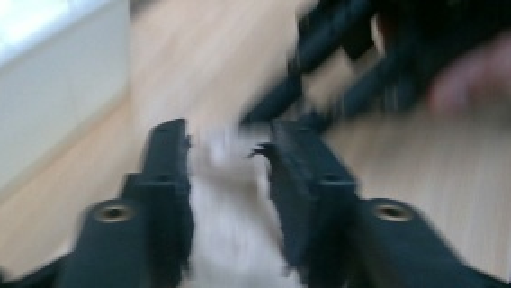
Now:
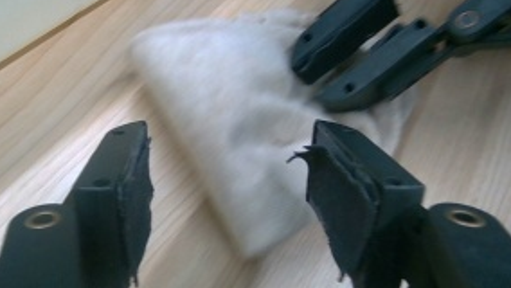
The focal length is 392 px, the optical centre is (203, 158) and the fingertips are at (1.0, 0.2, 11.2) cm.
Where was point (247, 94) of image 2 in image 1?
[206, 203]
